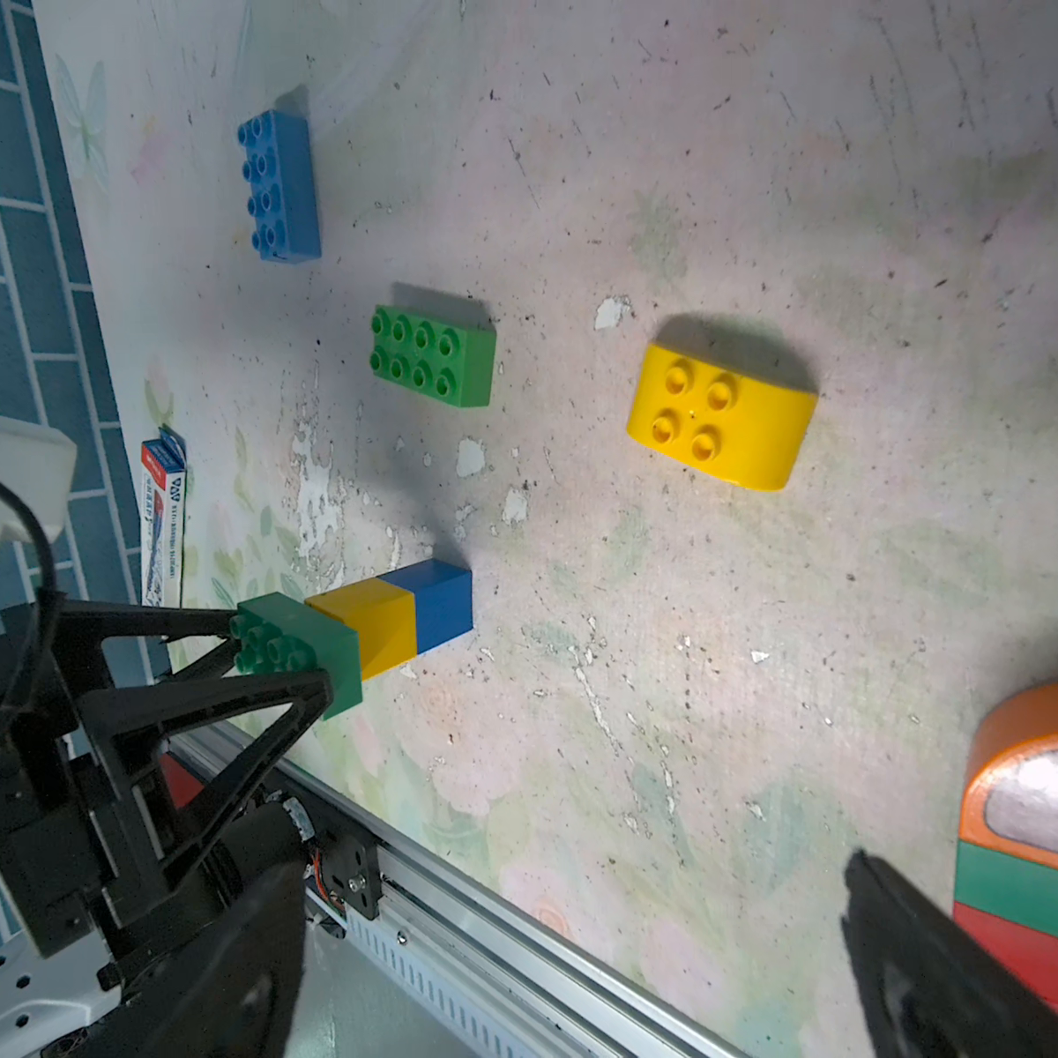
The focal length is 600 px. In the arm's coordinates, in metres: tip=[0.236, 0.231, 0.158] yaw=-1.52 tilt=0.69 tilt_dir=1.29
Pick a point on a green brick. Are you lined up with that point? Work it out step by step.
Green brick: pixel (432, 358)
Where the gripper would land if it went straight down: (826, 617)
Gap right in the image ≈ -0.173 m
Gap up in the image ≈ 0.082 m
Image right, in the arm's axes = (cos(yaw), sin(yaw)) = (cos(-1.52), sin(-1.52)) = (0.051, -0.999)
Image up, in the arm's axes = (-sin(yaw), cos(yaw)) = (0.999, 0.051)
Move = gap right × image right + gap up × image up = -0.173 × (0.051, -0.999) + 0.082 × (0.999, 0.051) = (0.073, 0.177) m
Target = tip + move = (0.236, 0.231) + (0.073, 0.177) = (0.309, 0.408) m
Distance to move = √(0.073² + 0.177²) = 0.191 m
Lined up (within 0.02 m)? 0.191 ≥ 0.02, so no
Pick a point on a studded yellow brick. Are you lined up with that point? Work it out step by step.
Studded yellow brick: pixel (720, 420)
Where the gripper would land if it went straight down: (826, 617)
Gap right in the image ≈ -0.034 m
Gap up in the image ≈ 0.062 m
Image right, in the arm's axes = (cos(yaw), sin(yaw)) = (cos(-1.52), sin(-1.52)) = (0.051, -0.999)
Image up, in the arm's axes = (-sin(yaw), cos(yaw)) = (0.999, 0.051)
Move = gap right × image right + gap up × image up = -0.034 × (0.051, -0.999) + 0.062 × (0.999, 0.051) = (0.060, 0.037) m
Target = tip + move = (0.236, 0.231) + (0.060, 0.037) = (0.296, 0.268) m
Distance to move = √(0.060² + 0.037²) = 0.070 m
Lined up (within 0.02 m)? 0.070 ≥ 0.02, so no
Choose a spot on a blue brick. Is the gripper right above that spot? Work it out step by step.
Blue brick: pixel (438, 582)
Where the gripper would land if it went straight down: (826, 617)
Gap right in the image ≈ -0.176 m
Gap up in the image ≈ -0.018 m (measured parallel to the ground, though from here the point appears above the landing spot)
Image right, in the arm's axes = (cos(yaw), sin(yaw)) = (cos(-1.52), sin(-1.52)) = (0.051, -0.999)
Image up, in the arm's axes = (-sin(yaw), cos(yaw)) = (0.999, 0.051)
Move = gap right × image right + gap up × image up = -0.176 × (0.051, -0.999) + (-0.018) × (0.999, 0.051) = (-0.027, 0.175) m
Target = tip + move = (0.236, 0.231) + (-0.027, 0.175) = (0.209, 0.406) m
Distance to move = √((-0.027)² + 0.175²) = 0.177 m
Lined up (within 0.02 m)? 0.177 ≥ 0.02, so no
